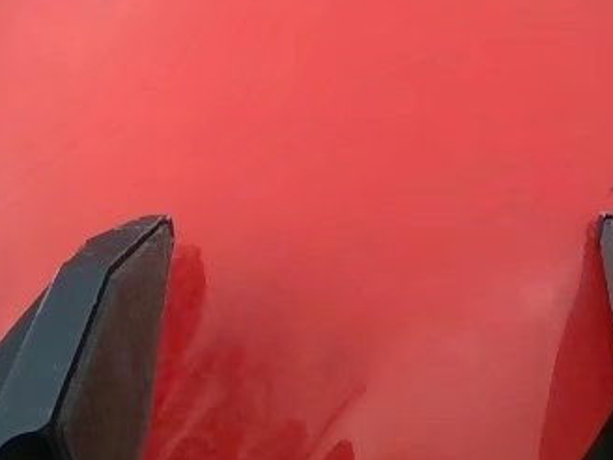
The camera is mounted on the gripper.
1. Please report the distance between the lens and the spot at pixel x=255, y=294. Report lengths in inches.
Looks like 5.4 in.
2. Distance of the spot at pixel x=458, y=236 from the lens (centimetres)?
It's roughly 13.6 cm from the lens.
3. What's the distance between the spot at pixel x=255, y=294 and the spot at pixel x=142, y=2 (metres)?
Estimated: 0.068 m.
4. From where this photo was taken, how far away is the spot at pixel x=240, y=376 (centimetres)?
It's roughly 13.3 cm from the lens.
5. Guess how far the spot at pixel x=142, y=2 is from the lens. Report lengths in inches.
I'd say 6.1 in.
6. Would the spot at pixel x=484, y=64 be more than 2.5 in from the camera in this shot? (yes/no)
yes
